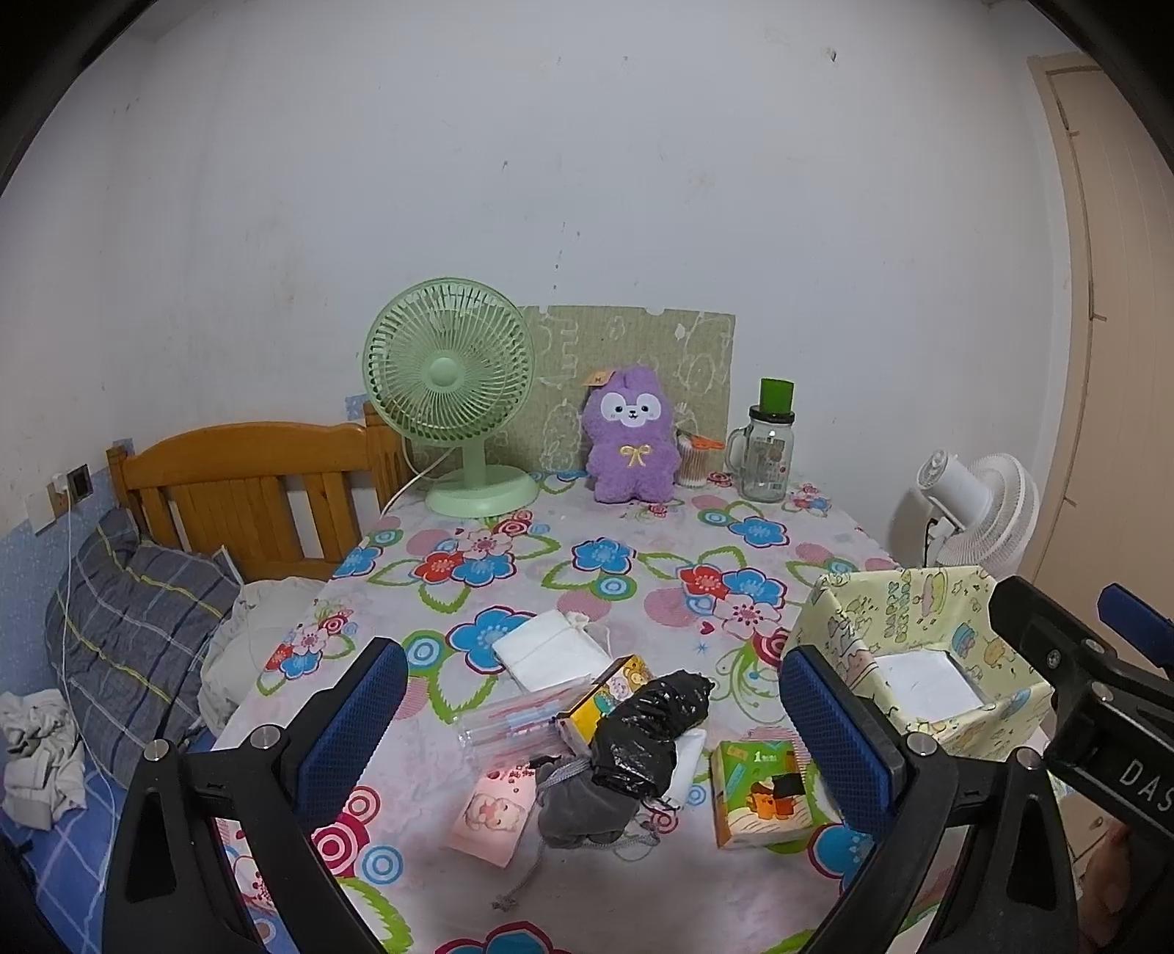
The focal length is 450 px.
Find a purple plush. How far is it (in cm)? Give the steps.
Pixel: (633, 459)
Opposite edges: (590, 440), (673, 431)
Size in the image = √((673 − 590)² + (440 − 431)²) = 83 px
True size ≈ 12.6 cm
Distance from the camera = focal length × true size / size in the image = 450 × 12.6 / 83 = 68.3 cm
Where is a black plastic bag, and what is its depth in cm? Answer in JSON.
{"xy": [633, 753], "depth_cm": 22.1}
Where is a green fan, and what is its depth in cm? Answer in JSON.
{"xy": [450, 352], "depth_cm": 48.1}
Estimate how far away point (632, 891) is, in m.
0.185
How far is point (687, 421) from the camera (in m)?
0.766
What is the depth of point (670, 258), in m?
0.647
